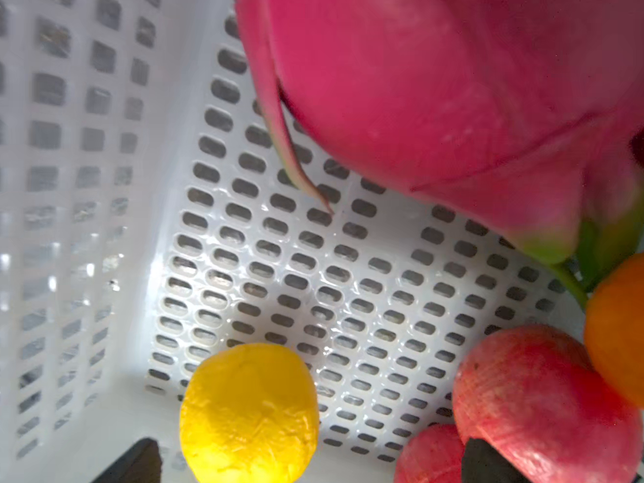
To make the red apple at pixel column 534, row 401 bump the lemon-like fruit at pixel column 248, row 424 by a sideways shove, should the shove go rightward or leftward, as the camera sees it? leftward
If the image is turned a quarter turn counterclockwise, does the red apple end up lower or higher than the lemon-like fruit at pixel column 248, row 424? higher
